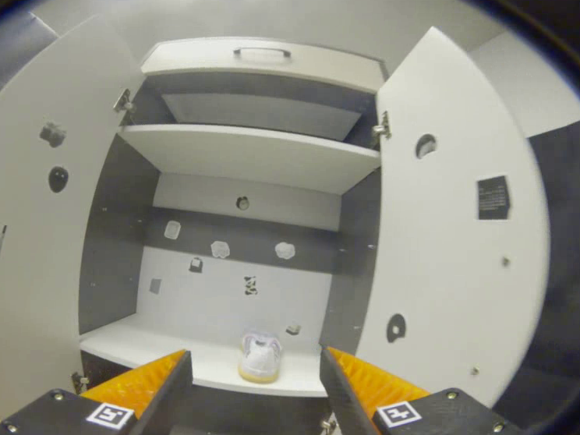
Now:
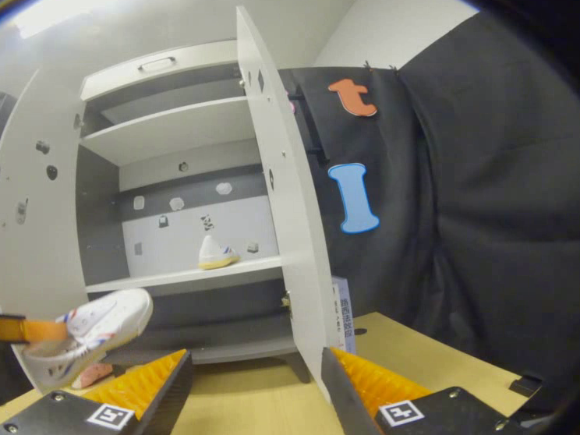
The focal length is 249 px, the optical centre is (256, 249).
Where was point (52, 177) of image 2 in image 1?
[57, 187]
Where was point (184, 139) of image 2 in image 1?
[260, 170]
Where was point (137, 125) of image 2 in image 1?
[209, 136]
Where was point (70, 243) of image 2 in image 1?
[66, 289]
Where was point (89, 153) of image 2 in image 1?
[126, 149]
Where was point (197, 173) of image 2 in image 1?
[258, 218]
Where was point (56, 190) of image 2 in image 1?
[59, 207]
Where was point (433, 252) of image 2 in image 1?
hidden
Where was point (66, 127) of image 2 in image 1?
[105, 106]
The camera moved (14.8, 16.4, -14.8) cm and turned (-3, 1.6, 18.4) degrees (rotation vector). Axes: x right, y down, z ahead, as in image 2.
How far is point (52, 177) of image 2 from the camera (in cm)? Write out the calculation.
Same point in image 1: (57, 187)
Lens distortion: too large to triangulate
Depth by eye ≈ 38.7 cm
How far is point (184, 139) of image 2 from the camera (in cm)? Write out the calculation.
Same point in image 1: (260, 170)
Lens distortion: too large to triangulate
Depth by eye ≈ 68.4 cm
